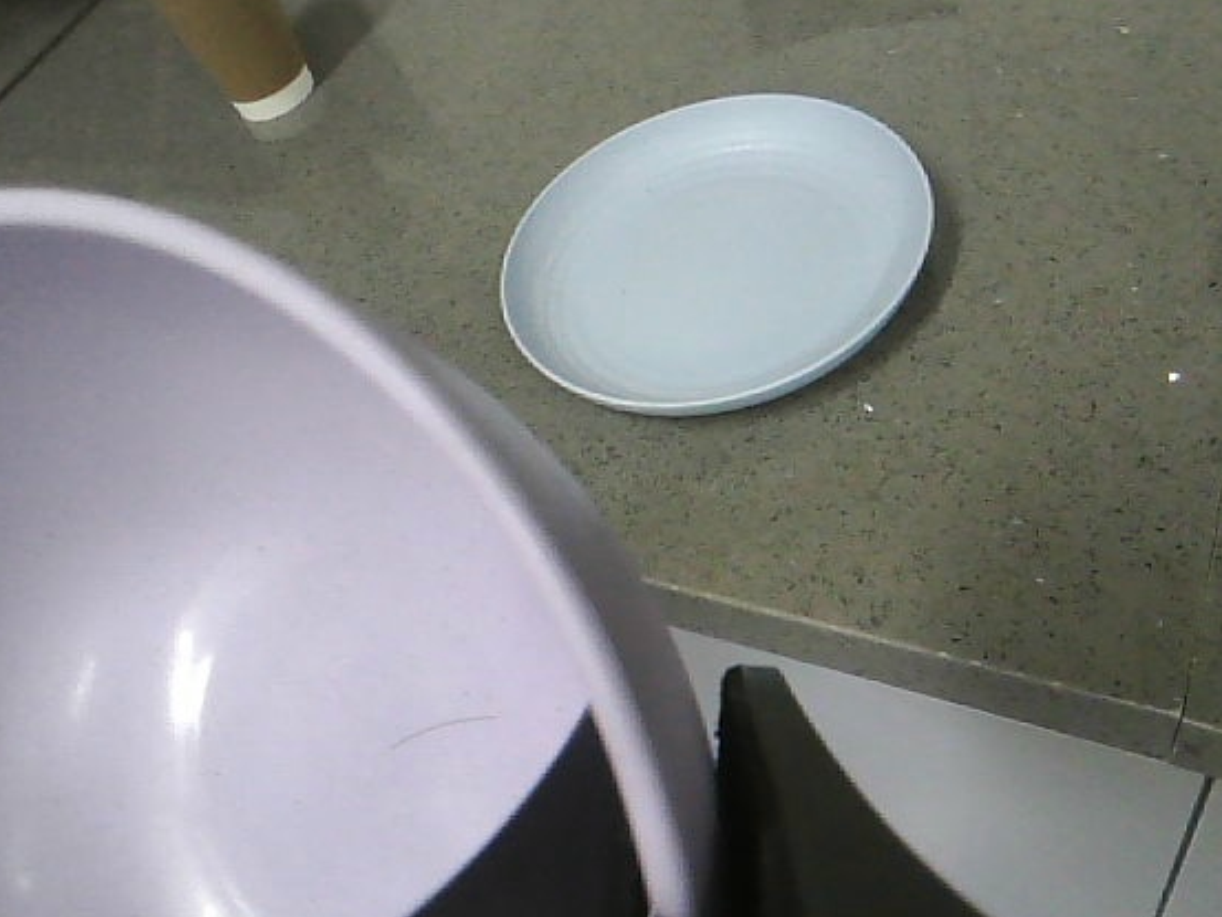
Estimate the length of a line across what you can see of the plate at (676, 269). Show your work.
True span ≈ 22.1 cm
Endpoints: (510, 325), (929, 185)
Span in the image = √((929 - 510)² + (325 - 185)²) = 442 px
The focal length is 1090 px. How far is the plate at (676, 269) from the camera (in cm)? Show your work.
Distance = focal length · true span / span in the image = 1090 · 22.1 / 442 = 54.5 cm
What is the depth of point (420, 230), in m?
0.671
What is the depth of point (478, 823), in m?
0.142
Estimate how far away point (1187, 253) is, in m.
0.516
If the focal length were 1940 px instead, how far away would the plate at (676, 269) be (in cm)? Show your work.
Distance = focal length · true span / span in the image = 1940 · 22.1 / 442 = 97.0 cm
